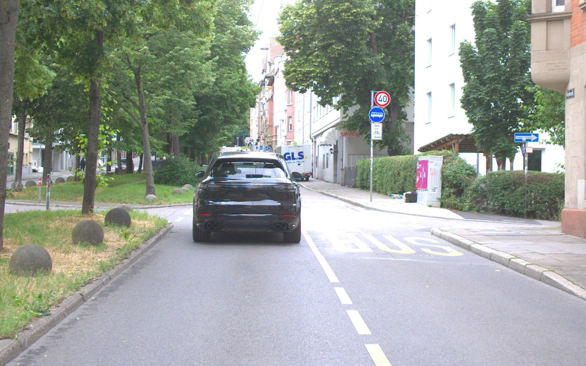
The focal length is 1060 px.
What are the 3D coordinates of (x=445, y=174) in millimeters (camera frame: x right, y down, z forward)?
(5366, -309, 37494)

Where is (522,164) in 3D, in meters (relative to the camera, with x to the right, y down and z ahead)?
(9.03, -0.72, 41.75)

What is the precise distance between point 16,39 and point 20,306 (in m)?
5.32

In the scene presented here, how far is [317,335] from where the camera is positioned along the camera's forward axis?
31.2 feet

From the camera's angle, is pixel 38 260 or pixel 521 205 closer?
pixel 38 260

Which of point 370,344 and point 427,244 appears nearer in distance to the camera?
point 370,344

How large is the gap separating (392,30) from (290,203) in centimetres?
4685

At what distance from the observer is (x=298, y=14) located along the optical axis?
60836mm

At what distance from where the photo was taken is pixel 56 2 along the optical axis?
61.4 ft

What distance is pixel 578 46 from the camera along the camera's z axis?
21.9 metres

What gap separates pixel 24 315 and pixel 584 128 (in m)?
14.9

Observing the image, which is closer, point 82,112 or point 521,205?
point 521,205

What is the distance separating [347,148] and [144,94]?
3138cm

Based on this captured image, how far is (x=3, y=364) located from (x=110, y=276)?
5.44 m

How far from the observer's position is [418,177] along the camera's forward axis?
140 ft

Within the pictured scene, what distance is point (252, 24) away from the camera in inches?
2356

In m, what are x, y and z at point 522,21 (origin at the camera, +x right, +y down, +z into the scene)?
(8.03, -5.62, 37.20)

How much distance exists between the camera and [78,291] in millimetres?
11354

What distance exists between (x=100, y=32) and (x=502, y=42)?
20357mm

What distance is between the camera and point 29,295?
422 inches

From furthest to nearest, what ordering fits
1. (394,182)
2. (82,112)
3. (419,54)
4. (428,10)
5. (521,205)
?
(419,54) → (428,10) → (394,182) → (82,112) → (521,205)

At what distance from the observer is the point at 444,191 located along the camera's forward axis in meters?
37.5

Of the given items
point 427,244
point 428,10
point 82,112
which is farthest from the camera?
point 428,10
